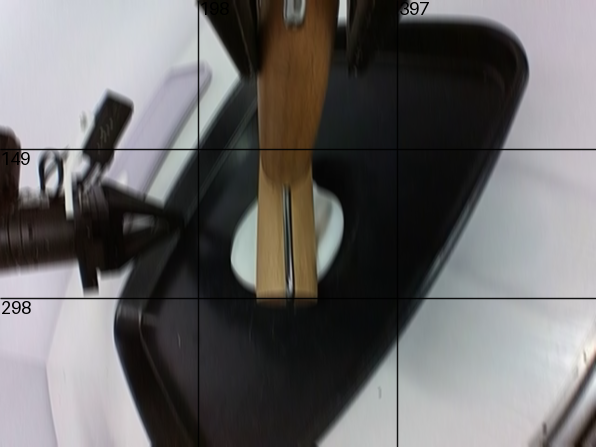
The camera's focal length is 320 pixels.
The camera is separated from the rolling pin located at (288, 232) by 14.5cm.
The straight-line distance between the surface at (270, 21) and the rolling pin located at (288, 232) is 9.3cm.
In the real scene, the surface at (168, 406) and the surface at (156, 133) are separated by 37.8cm, point to point.
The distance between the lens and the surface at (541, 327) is 9.9cm.
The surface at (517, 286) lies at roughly 11.1cm from the camera.
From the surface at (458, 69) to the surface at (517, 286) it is 12.7cm.
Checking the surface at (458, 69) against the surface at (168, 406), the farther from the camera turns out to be the surface at (168, 406).
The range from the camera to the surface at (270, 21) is 7.1cm.
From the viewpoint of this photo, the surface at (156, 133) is 43.7cm away.
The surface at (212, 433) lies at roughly 17.9cm from the camera.
